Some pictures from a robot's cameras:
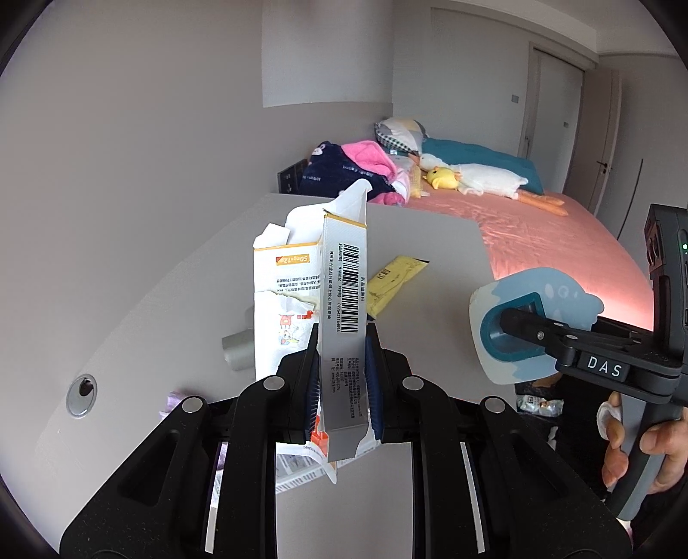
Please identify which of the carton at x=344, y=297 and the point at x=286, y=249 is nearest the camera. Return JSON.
{"answer": "carton at x=344, y=297"}

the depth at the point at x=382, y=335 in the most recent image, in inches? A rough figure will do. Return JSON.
{"answer_in": 11}

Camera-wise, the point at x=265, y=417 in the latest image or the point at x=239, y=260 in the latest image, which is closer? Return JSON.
{"answer": "point at x=265, y=417 in the latest image"}

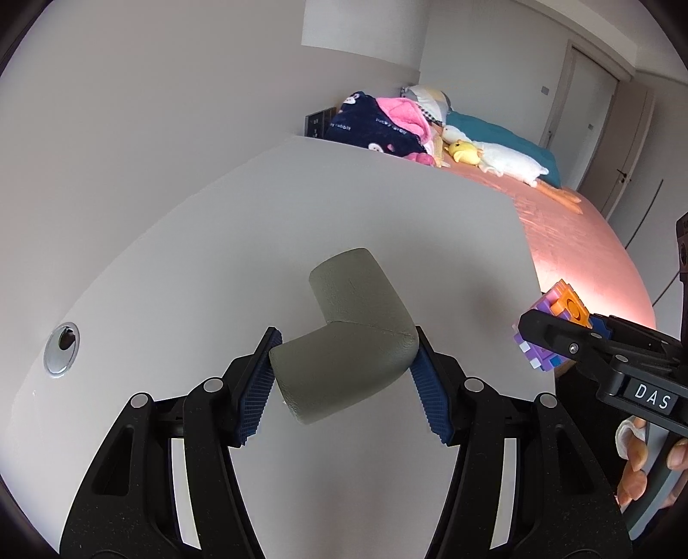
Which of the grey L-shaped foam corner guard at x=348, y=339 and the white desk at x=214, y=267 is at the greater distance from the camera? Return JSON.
{"answer": "white desk"}

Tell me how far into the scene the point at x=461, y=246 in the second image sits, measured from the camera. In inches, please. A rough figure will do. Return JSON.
{"answer_in": 12}

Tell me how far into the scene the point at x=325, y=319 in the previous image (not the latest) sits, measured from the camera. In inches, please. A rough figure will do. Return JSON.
{"answer_in": 4}

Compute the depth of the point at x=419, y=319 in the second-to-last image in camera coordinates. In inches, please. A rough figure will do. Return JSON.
{"answer_in": 12}

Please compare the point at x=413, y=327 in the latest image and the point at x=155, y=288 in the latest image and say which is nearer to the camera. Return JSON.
{"answer": "point at x=413, y=327 in the latest image"}

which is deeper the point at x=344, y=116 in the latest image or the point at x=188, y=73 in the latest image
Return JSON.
{"answer": "point at x=344, y=116 in the latest image"}

